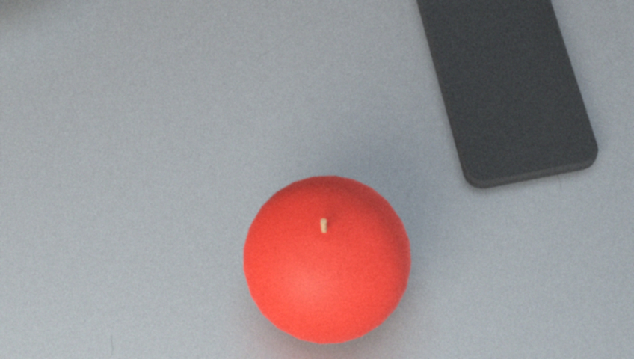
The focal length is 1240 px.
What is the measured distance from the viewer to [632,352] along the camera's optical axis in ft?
1.941

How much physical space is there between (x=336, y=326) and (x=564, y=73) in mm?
194

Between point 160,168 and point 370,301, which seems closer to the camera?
point 370,301

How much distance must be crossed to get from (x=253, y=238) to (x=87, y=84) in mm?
159

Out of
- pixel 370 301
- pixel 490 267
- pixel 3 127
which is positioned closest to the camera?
pixel 370 301

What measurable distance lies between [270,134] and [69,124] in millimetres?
106

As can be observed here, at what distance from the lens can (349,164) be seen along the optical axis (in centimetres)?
63.8

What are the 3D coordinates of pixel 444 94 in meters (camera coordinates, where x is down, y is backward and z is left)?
(-0.044, -0.645, -0.066)

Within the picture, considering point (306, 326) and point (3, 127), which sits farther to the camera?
point (3, 127)

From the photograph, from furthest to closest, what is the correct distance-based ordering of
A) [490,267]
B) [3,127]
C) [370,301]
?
1. [3,127]
2. [490,267]
3. [370,301]

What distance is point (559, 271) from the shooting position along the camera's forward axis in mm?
610

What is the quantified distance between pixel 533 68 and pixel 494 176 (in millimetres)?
66

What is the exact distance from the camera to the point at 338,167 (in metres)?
0.638

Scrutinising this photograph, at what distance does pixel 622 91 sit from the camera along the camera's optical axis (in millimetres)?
649

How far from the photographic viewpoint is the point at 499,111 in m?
0.638

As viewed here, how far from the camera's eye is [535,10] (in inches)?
26.07

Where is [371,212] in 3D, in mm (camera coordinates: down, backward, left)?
(15, -555, -25)

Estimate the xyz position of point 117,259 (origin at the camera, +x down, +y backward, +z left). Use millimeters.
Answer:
(40, -622, 100)

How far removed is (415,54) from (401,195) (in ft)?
0.270

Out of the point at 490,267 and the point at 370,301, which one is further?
the point at 490,267

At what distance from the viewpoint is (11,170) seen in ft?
2.115

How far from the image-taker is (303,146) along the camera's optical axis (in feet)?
2.112

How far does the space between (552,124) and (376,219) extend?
13.1 cm
